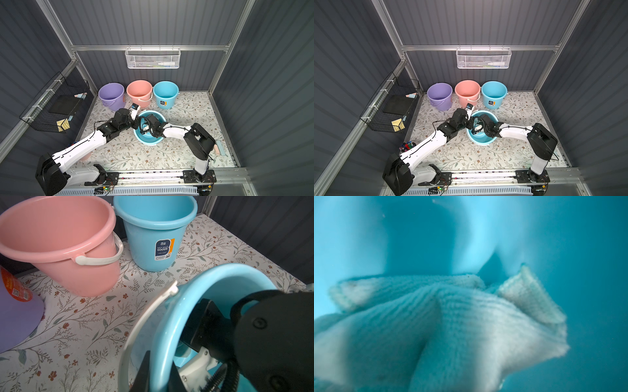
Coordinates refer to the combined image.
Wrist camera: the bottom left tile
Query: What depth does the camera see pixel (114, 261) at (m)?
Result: 0.255 meters
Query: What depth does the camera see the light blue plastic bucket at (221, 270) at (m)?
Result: 0.089 meters
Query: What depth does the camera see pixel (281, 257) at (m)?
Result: 0.486 meters
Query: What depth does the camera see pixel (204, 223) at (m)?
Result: 0.582 meters
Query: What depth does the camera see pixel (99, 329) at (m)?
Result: 0.297 meters
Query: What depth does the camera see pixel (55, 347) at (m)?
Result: 0.271 meters
